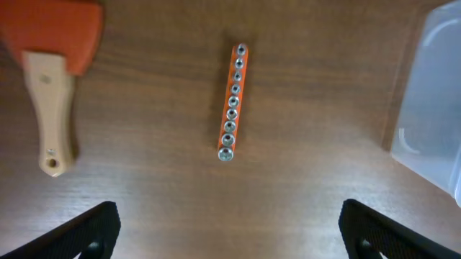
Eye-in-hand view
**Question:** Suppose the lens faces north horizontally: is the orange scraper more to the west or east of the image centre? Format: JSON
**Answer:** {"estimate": "west"}

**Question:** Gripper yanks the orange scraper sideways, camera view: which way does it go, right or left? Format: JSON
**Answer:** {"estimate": "right"}

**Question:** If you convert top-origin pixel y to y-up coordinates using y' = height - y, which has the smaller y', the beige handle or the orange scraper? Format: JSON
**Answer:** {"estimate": "the beige handle"}

